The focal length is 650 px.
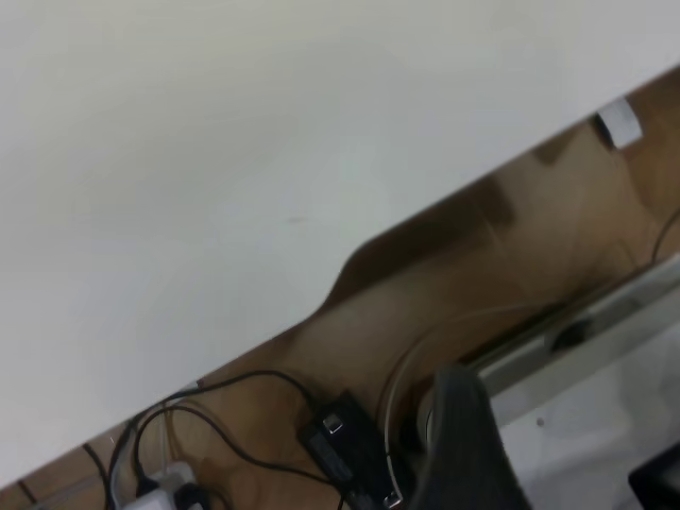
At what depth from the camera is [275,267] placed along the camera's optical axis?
16.97 inches

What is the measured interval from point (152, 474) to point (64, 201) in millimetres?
1005

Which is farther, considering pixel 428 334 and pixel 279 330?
pixel 428 334

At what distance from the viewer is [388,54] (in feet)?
1.460

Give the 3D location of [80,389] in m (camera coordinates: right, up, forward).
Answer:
(-0.170, -0.081, 0.419)

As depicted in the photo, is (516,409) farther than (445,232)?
No

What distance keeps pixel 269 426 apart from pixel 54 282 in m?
0.950

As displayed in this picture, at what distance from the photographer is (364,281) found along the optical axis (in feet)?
4.414

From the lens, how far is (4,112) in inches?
16.95

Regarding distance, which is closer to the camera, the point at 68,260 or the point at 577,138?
the point at 68,260

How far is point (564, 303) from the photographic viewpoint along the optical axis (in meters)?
1.371

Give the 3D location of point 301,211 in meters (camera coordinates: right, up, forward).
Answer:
(-0.031, 0.034, 0.434)

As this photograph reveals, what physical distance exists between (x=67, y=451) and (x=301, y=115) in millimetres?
265

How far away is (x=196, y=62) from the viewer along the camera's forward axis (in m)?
0.439

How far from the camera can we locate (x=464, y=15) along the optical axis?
1.475 ft

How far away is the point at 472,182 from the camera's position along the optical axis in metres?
0.444

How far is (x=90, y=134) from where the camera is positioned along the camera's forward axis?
0.432 metres

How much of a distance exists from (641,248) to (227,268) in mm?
1198

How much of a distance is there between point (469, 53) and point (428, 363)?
966 mm

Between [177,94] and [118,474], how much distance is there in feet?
3.497

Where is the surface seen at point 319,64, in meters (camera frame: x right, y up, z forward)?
(-0.019, 0.135, 0.442)

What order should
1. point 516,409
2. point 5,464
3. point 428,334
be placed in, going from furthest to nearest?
point 428,334 > point 516,409 > point 5,464

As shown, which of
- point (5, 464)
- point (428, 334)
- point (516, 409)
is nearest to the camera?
point (5, 464)
